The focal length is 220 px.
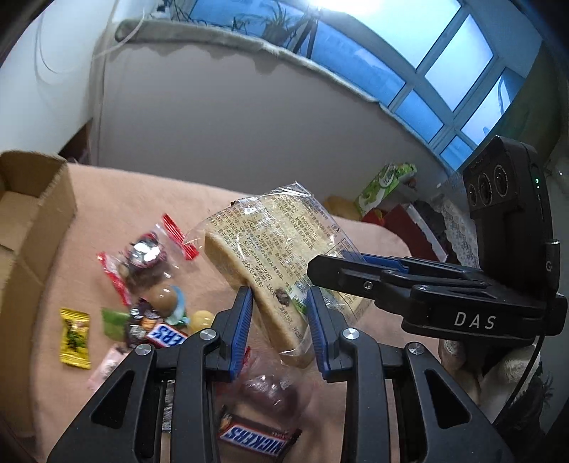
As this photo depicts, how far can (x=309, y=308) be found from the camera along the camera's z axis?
0.349 feet

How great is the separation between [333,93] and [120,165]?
2.480ft

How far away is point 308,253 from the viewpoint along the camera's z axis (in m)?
0.141

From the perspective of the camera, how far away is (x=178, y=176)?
2.296ft

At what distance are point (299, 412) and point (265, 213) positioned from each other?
181 millimetres

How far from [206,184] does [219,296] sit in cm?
64.8

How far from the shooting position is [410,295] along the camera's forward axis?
0.077 meters

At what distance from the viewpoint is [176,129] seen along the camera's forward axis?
22.15 inches

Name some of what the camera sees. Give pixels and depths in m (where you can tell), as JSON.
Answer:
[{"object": "red-edged packet", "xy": [142, 260], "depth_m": 0.156}, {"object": "clear packet", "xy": [270, 392]}, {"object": "open cardboard box", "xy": [32, 221]}, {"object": "bread packet", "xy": [270, 242], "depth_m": 0.135}, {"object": "green box", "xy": [383, 185], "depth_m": 0.839}, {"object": "yellow candy", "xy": [75, 338]}]

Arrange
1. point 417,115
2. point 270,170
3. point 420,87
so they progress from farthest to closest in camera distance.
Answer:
1. point 417,115
2. point 420,87
3. point 270,170

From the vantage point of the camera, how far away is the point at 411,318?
0.230 ft

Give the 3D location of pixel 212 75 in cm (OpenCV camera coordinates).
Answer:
(-18.6, -43.8, 45.7)

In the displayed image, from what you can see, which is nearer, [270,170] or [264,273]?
[264,273]

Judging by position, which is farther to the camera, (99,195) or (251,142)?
(251,142)

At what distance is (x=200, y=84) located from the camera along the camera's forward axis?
47.0 cm

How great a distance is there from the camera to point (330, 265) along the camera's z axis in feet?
0.398

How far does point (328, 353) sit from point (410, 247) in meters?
0.841

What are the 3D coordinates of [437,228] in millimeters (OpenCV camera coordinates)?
(813, -41, 919)
